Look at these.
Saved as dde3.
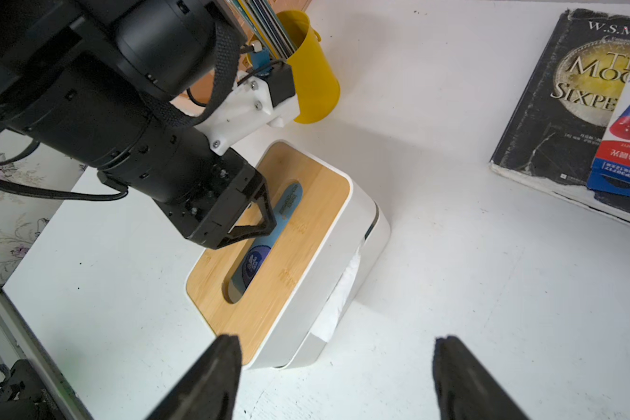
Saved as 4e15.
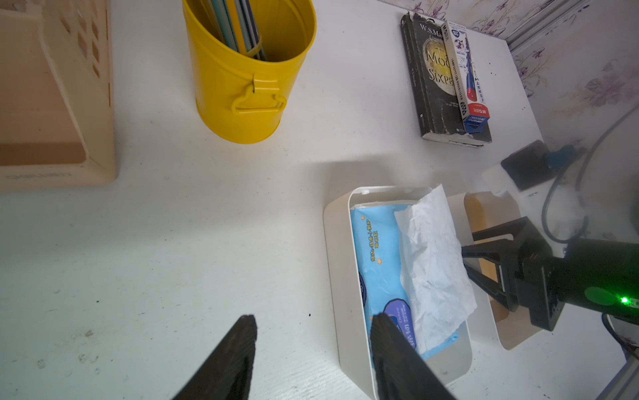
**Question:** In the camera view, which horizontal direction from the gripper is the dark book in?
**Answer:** right

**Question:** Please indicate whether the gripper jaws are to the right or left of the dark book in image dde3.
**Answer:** left

